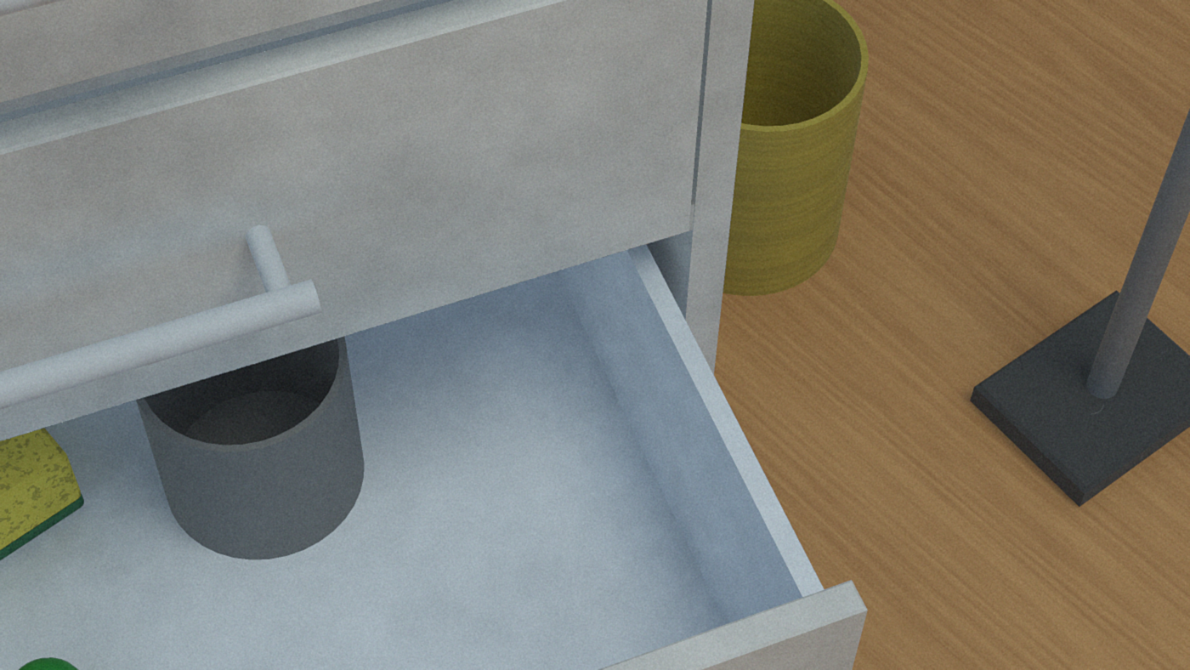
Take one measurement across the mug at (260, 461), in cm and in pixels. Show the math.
True size ≈ 7.9 cm
Endpoints: (165, 491), (359, 432)
Size in pixels = √((359 - 165)² + (491 - 432)²) = 203 px
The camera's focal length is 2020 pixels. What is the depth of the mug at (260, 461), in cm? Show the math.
Distance from the camera = focal length · true size / size in pixels = 2020 · 7.9 / 203 = 78.6 cm
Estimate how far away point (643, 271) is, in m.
0.77
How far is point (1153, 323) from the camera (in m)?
0.90
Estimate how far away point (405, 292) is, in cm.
69.0
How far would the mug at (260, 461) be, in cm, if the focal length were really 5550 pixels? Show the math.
Distance from the camera = focal length · true size / size in pixels = 5550 · 7.9 / 203 = 216.0 cm
